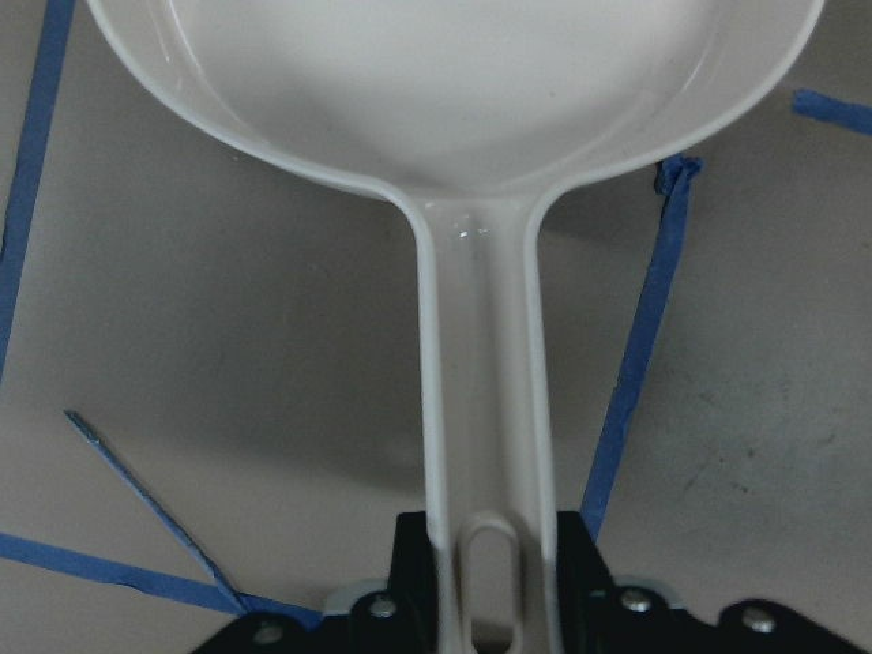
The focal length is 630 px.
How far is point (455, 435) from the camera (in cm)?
15.2
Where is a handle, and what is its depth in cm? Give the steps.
Location: (483, 350)
Edge pixels: (426, 429), (548, 425)
Size in pixels = sqrt((548 - 426)^2 + (429 - 425)^2) = 122 px
Actual size: about 2.8 cm
Depth = focal length * actual size / size in pixels = 630 * 2.8 / 122 = 14.5 cm
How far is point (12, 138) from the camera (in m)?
0.233
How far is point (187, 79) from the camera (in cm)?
19.5
